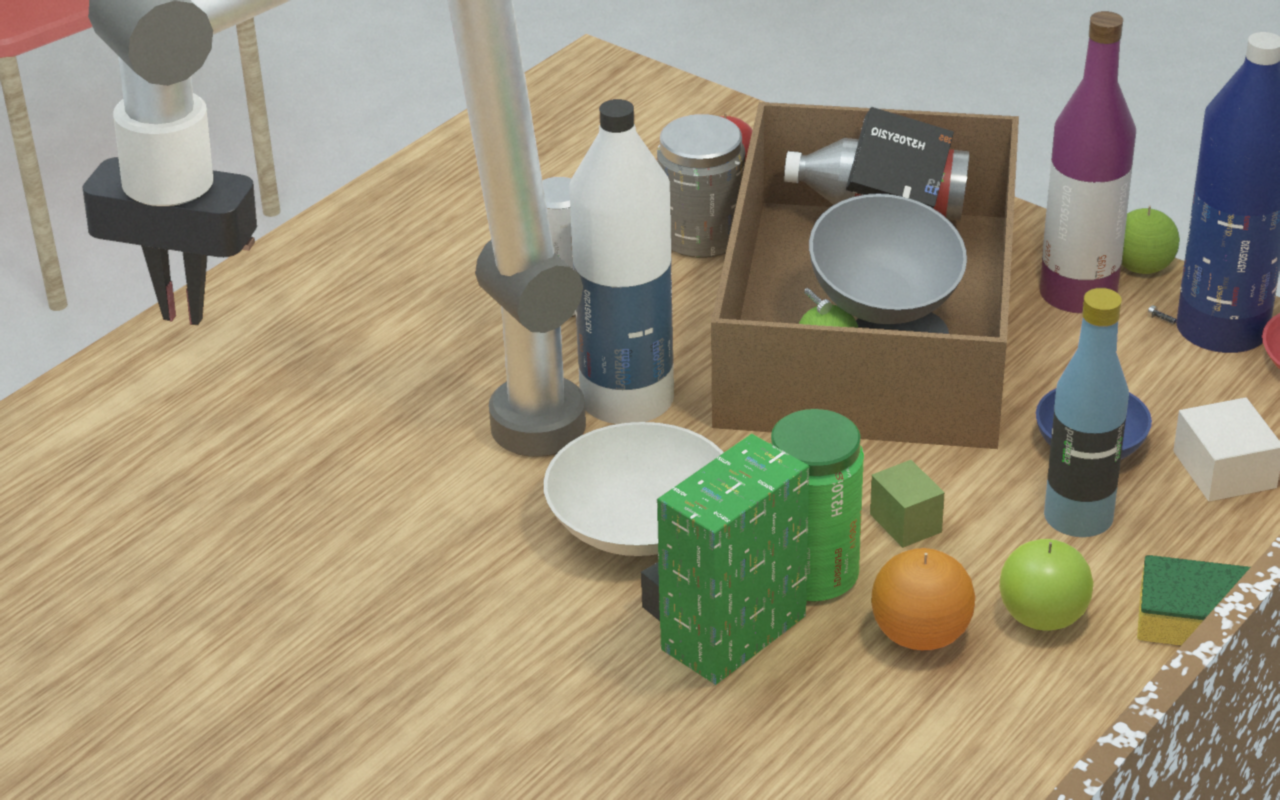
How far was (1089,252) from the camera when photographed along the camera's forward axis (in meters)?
2.31

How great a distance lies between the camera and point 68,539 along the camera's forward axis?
2132 mm

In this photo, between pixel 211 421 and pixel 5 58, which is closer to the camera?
pixel 211 421

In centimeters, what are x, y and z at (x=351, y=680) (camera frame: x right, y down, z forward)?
(-23.5, 22.8, 198.5)

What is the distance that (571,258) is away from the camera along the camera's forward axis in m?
2.33

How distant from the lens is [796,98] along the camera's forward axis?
4.08 meters

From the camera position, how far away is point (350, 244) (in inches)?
97.84

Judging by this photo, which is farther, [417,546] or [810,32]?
[810,32]

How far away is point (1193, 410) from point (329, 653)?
78.7cm

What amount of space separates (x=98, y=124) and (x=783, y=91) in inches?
45.17

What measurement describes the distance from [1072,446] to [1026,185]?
6.101ft

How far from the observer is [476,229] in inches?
98.46

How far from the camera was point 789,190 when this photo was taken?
250.7cm

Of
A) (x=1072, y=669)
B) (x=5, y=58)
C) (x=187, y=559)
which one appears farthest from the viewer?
(x=5, y=58)

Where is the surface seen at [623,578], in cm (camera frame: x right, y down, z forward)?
(-1.4, 15.2, 207.4)

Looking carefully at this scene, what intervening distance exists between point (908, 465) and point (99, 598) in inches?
27.66

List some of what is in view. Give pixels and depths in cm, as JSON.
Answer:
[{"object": "box", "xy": [899, 157], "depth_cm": 237.7}, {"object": "bowl", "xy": [886, 257], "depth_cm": 232.6}]

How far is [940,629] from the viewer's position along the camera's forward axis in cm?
195.2
